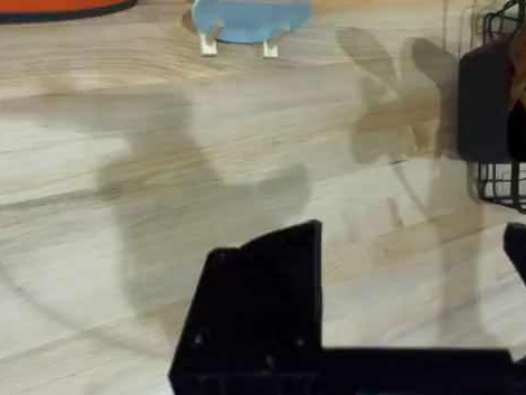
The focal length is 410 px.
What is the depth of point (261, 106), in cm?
47.6
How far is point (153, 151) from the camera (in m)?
0.429
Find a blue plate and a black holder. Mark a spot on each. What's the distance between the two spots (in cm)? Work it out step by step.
Blue plate: at (252, 18), depth ≈ 40.3 cm
Black holder: at (516, 185), depth ≈ 53.0 cm
Difference across the image ≈ 35.9 cm
Depth difference = 53.0 - 40.3 = 12.7 cm
Straight-line distance = √(difference across the image² + depth difference²) = √(35.9² + 12.7²) = 38.1 cm
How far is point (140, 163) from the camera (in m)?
0.424
